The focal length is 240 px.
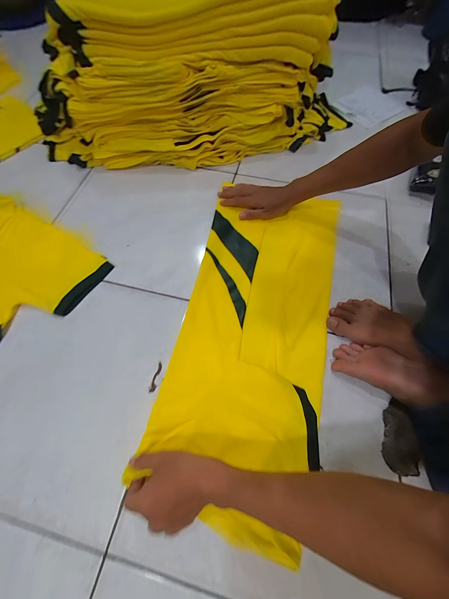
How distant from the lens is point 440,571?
0.18m

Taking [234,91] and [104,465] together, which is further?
[234,91]

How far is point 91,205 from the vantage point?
23.28 inches

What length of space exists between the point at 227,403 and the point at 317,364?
0.18m

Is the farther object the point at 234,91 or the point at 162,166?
the point at 162,166

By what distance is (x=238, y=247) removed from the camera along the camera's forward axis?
0.53m

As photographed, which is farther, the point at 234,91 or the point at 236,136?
the point at 236,136

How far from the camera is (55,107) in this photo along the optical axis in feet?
1.87

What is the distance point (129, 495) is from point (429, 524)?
328 mm

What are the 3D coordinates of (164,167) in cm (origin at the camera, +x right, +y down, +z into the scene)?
(-16.7, -36.5, 65.9)

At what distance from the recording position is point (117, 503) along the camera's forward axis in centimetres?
35.9

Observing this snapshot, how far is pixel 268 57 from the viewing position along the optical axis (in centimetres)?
50.0

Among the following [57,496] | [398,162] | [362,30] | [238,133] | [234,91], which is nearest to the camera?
[57,496]

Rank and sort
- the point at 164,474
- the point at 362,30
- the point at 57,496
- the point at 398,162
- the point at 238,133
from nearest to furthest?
the point at 164,474, the point at 57,496, the point at 398,162, the point at 238,133, the point at 362,30

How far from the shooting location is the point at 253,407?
1.289ft

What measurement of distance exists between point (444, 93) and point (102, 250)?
1.04 m

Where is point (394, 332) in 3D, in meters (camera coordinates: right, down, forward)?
(0.301, 0.058, 0.420)

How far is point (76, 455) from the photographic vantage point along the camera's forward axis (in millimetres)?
389

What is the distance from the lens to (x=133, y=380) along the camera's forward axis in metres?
0.43

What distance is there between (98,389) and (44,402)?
0.303ft

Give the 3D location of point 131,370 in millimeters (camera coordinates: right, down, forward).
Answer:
(-173, 132, 441)

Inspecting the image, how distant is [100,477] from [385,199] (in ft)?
2.75

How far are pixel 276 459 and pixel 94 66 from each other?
0.81m
